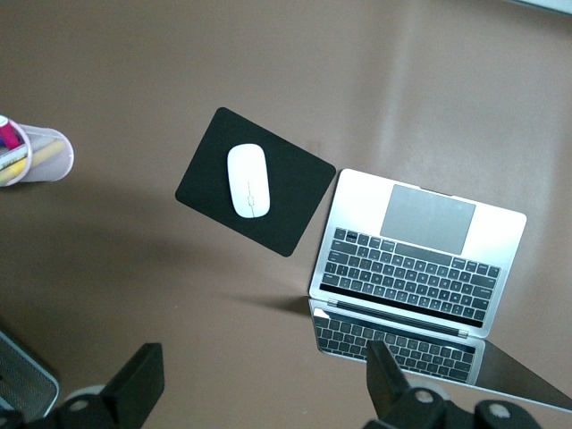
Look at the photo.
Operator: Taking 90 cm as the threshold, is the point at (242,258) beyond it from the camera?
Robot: no
